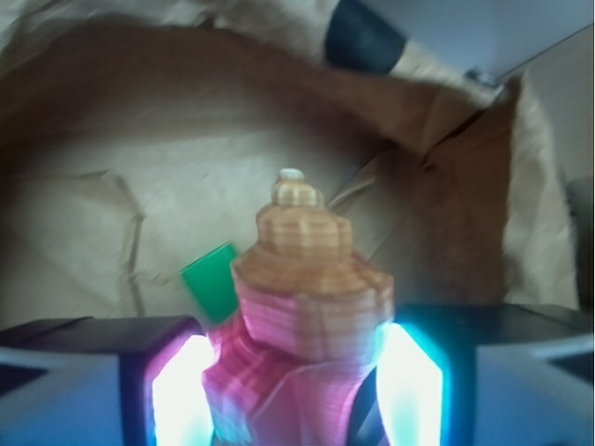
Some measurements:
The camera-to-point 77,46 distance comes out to 0.099m.
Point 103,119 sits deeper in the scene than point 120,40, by 0.049m.
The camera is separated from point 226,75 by 0.147m.
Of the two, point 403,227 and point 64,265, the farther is point 403,227.
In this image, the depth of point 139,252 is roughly 0.159m.
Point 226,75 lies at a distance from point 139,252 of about 0.100m.
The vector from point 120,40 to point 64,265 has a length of 0.113m.
